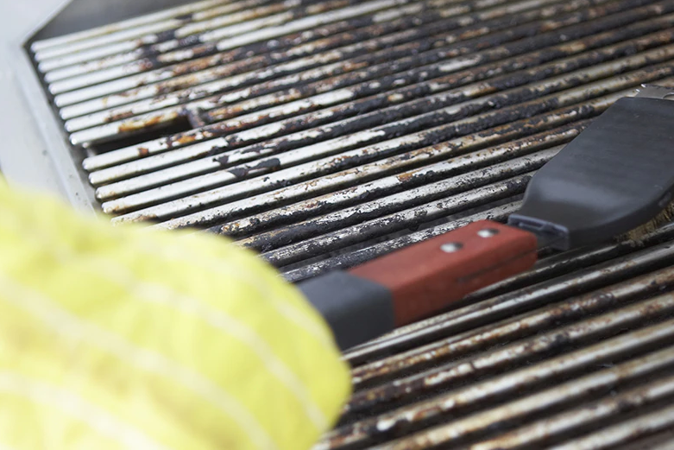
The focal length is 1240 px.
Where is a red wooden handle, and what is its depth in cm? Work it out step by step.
Position in the image: (450, 267)
Opposite edges: (353, 274), (536, 239)
Span in pixels = sqrt((536 - 353)^2 + (274 - 239)^2) = 186 px
True span ≈ 10.5 cm
Depth = focal length * true span / span in pixels = 1240 * 10.5 / 186 = 70.0 cm
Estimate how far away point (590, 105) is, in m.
0.913
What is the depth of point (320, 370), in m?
0.592
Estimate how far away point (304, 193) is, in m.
0.875
